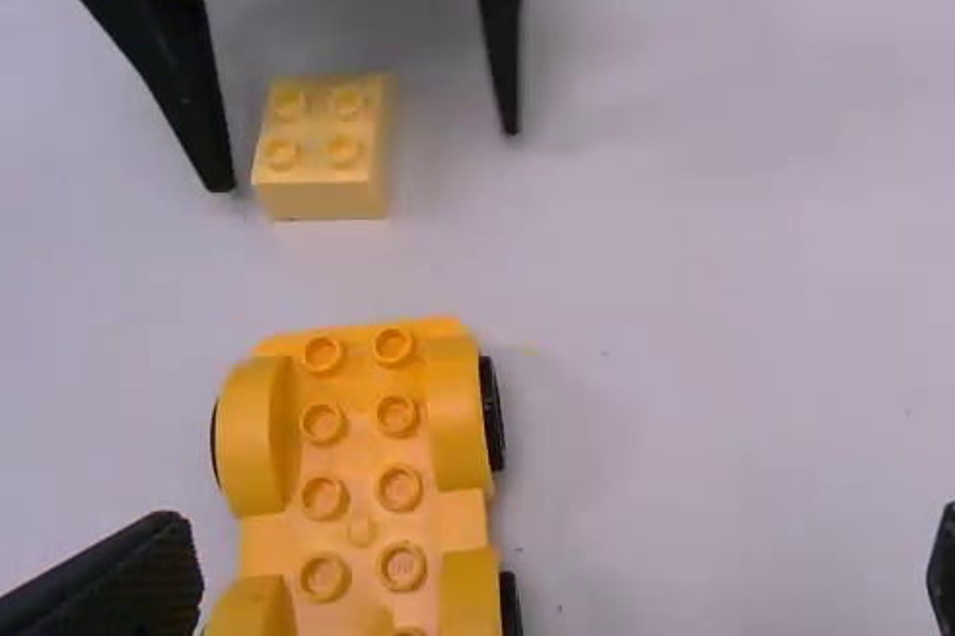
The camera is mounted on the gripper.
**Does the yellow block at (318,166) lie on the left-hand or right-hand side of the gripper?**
Left

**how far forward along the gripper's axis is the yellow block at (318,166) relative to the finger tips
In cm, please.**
~13 centimetres

